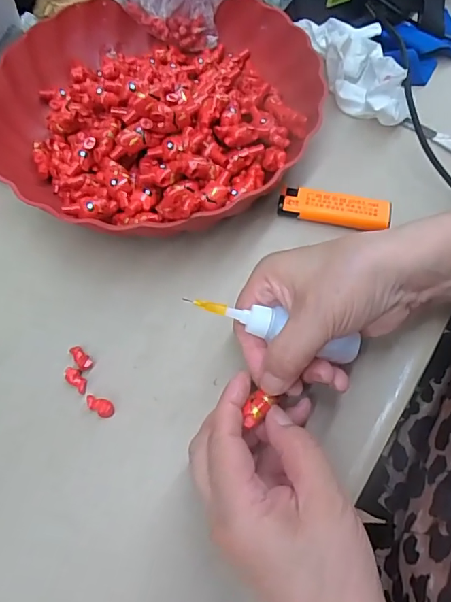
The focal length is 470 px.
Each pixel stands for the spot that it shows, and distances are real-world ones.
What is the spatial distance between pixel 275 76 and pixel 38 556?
0.372 meters

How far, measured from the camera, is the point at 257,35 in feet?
1.294

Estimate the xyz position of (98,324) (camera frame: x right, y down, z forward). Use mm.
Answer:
(-81, 14, 318)

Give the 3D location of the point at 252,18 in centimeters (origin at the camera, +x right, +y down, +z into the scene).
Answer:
(2.3, -24.3, 39.0)

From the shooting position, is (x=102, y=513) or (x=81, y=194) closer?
(x=102, y=513)

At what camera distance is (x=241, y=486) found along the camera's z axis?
217mm

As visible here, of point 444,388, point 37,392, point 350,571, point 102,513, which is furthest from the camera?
point 444,388

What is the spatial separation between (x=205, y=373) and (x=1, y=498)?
0.127 m

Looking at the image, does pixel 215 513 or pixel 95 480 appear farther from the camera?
pixel 95 480

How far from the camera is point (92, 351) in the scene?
0.311 m

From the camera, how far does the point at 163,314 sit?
12.37 inches

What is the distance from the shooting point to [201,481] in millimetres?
237

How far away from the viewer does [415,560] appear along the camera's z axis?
0.218 metres

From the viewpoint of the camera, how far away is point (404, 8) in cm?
42.6

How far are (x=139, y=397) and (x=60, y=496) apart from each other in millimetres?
65

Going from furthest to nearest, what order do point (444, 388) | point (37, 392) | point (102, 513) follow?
point (444, 388) → point (37, 392) → point (102, 513)

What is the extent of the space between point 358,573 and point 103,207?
255 mm

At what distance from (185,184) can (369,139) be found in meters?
0.168

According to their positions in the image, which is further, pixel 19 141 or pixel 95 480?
pixel 19 141

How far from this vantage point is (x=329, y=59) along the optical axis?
0.381 metres

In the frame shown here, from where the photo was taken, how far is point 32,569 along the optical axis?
26.4 centimetres

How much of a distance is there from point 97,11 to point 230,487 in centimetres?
40.1

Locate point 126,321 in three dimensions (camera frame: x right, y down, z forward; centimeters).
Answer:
(-6.3, 1.2, 31.7)
